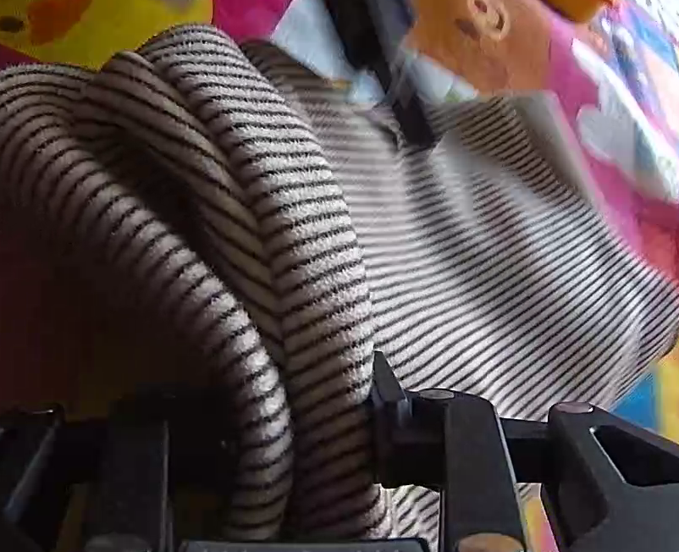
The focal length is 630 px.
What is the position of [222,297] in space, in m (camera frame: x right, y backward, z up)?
(-0.017, -0.093, -0.003)

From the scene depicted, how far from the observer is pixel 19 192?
92 millimetres

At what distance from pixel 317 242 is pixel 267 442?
32mm

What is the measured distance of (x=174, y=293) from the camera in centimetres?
9.2

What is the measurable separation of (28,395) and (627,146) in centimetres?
46.6

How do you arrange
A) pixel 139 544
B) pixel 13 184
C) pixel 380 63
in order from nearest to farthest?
pixel 139 544, pixel 13 184, pixel 380 63

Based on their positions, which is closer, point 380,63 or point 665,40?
point 380,63

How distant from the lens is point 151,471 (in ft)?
0.241

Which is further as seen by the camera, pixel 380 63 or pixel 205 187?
pixel 380 63

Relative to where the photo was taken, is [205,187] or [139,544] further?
[205,187]

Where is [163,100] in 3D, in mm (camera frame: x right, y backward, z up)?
(-28, -96, 28)

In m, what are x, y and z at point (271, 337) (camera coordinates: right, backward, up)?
(-0.010, -0.096, -0.009)

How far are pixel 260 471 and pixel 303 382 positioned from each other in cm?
1.6

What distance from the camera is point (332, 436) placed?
10.3 cm

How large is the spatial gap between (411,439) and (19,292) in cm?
16.5

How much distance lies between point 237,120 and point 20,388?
139 mm

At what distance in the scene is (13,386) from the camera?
18.6 cm

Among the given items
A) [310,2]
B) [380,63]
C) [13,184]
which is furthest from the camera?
[310,2]

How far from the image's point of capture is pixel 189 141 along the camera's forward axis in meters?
0.095

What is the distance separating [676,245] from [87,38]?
1.427ft

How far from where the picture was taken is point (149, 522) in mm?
63

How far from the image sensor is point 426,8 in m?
0.413

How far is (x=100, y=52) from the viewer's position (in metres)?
0.267
